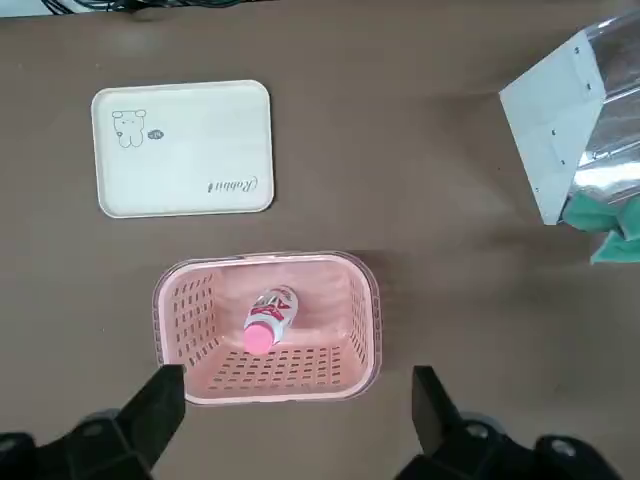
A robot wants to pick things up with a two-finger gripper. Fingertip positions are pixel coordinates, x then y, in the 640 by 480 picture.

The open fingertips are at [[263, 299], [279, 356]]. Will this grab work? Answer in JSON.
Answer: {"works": true}

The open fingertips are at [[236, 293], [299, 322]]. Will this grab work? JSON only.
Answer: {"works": false, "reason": "slips"}

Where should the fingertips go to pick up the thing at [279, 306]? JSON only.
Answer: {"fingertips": [[236, 318], [289, 340]]}

